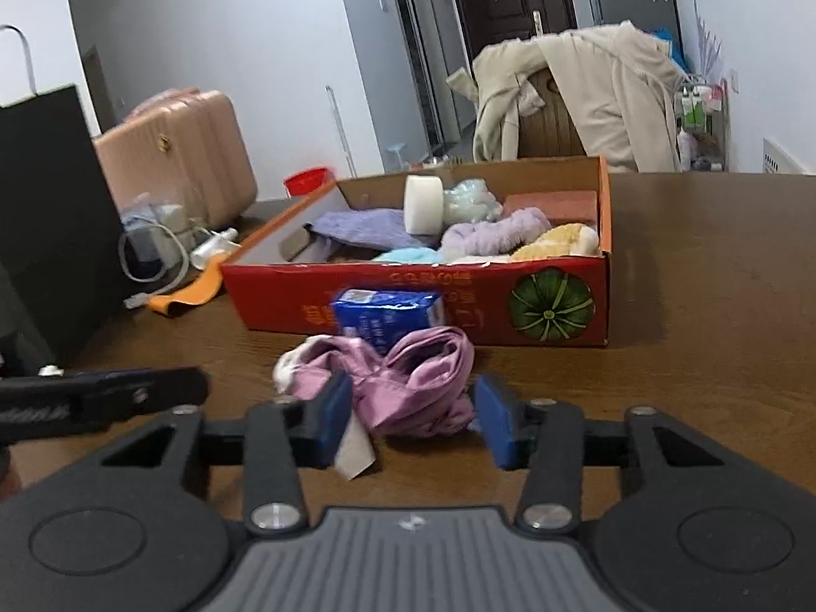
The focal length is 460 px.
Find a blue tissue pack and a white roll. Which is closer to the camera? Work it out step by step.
Blue tissue pack: at (380, 318), depth ~ 30.6 cm
White roll: at (424, 192), depth ~ 45.5 cm
Depths: 30.6 < 45.5
Closer to the camera: blue tissue pack
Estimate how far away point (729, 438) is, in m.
0.200
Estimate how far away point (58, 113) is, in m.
0.473
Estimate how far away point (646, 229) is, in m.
0.431
